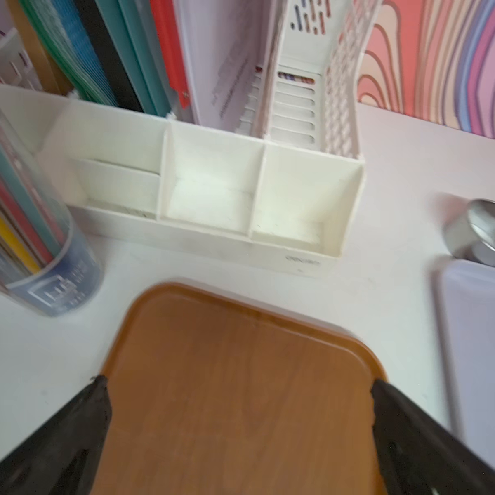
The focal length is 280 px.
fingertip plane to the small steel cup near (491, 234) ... 20 centimeters
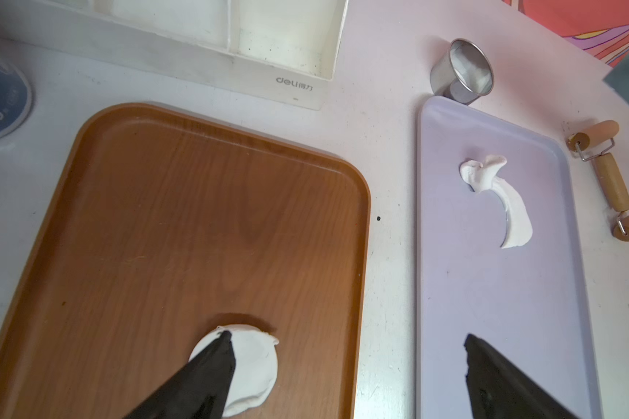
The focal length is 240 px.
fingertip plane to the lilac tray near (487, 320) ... 13 centimeters
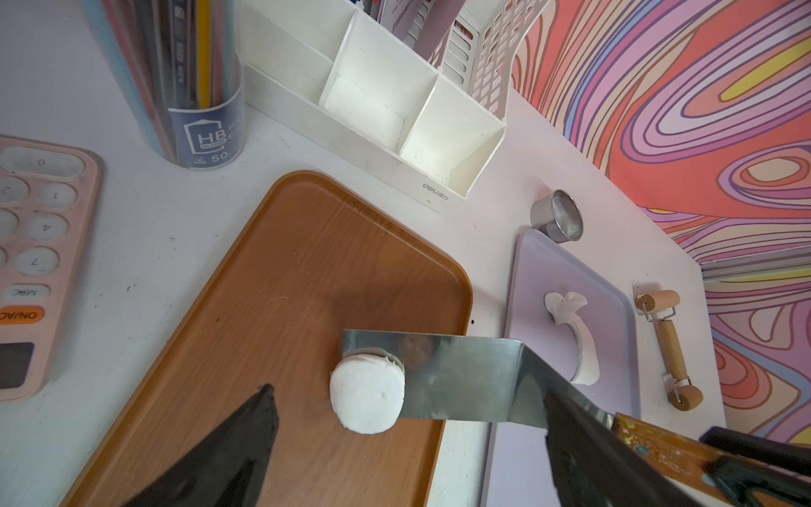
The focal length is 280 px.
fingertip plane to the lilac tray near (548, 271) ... 28 centimeters
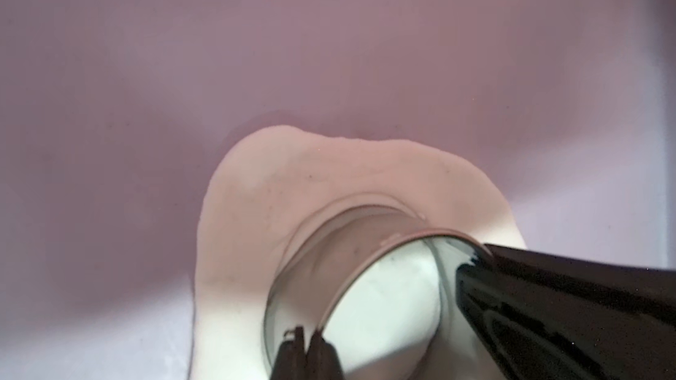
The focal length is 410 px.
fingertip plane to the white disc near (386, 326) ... 3 centimeters
